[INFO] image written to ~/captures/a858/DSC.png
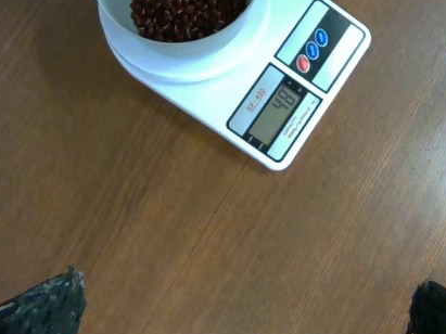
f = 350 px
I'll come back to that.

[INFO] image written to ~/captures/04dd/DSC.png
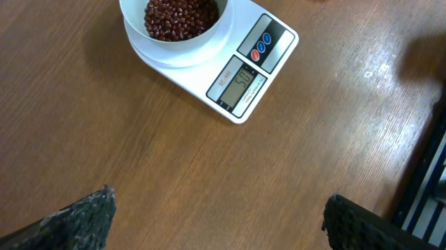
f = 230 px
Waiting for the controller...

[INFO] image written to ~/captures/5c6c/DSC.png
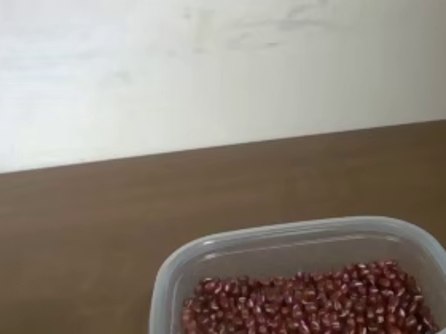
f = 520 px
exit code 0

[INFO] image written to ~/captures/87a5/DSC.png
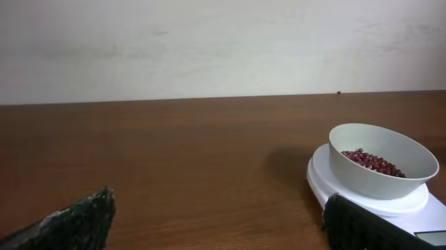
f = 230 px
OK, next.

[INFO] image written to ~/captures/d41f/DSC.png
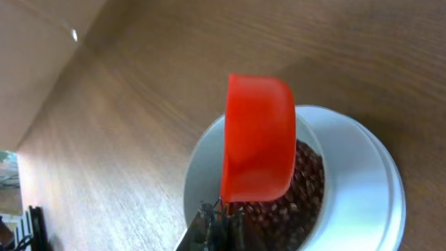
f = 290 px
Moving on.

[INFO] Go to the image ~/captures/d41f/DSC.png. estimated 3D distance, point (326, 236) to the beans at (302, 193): 1.3 in
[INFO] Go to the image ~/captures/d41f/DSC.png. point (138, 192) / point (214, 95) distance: 7.0 in
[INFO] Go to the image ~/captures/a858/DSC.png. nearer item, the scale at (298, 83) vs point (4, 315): Point (4, 315)
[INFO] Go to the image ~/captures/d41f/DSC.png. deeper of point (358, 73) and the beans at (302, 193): Point (358, 73)
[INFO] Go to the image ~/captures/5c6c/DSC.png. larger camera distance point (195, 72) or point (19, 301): Point (195, 72)
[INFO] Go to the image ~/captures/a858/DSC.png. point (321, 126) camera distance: 12.1 in
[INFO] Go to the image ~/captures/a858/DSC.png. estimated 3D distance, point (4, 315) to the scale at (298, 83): 10.6 in
